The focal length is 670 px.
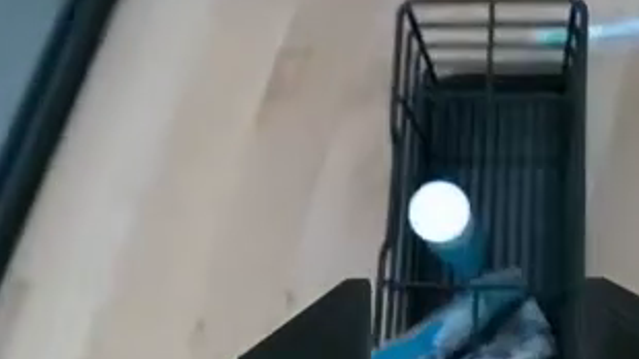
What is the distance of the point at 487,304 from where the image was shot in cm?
30.3

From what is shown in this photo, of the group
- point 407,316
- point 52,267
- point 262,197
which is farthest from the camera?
point 52,267

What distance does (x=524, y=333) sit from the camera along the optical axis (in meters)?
0.30

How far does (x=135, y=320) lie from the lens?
1.234ft

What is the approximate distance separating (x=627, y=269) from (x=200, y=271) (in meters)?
0.22

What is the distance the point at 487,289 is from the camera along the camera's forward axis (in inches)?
11.89

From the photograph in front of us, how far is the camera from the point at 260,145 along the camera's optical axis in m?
0.38

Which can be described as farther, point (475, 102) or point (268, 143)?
point (268, 143)

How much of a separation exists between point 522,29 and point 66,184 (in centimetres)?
27.3

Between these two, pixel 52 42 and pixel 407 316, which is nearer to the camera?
pixel 407 316

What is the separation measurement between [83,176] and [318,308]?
0.34 metres

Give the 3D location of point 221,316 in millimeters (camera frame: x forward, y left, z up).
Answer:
(363, 50, -73)

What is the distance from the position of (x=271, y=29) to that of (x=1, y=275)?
20.7 centimetres

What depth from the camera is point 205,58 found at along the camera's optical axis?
0.40 m

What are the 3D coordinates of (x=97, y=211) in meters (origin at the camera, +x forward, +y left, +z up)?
(0.397, 0.124, -0.018)

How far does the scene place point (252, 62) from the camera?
0.39 m

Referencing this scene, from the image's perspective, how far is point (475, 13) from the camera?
1.181 feet

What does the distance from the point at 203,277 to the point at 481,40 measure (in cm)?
19.8

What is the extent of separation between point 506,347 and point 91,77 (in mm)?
286

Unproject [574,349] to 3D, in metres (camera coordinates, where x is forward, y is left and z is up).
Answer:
(0.297, -0.118, -0.079)

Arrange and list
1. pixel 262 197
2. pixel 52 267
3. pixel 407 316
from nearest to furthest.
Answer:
pixel 407 316 < pixel 262 197 < pixel 52 267

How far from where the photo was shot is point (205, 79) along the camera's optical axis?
1.303 ft

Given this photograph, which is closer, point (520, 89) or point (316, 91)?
point (520, 89)
